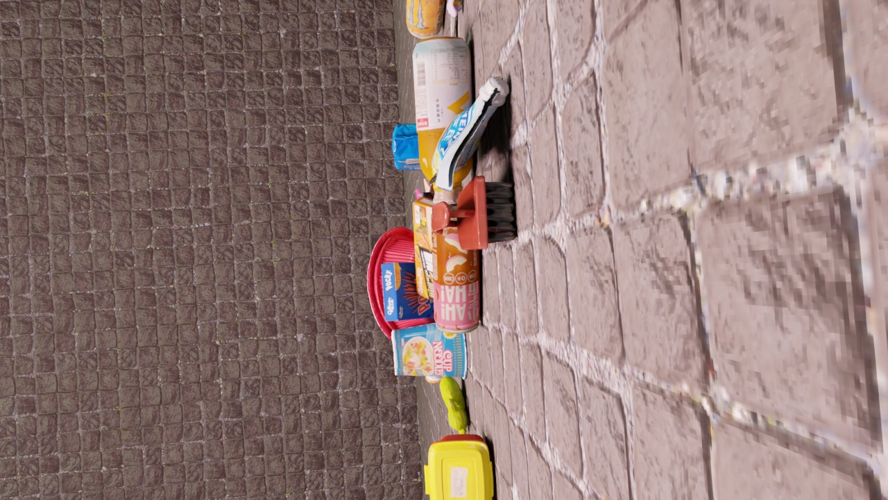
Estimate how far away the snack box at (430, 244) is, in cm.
88.7
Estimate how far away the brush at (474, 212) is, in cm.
61.1
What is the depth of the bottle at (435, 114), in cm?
75.0
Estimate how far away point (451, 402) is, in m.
0.98
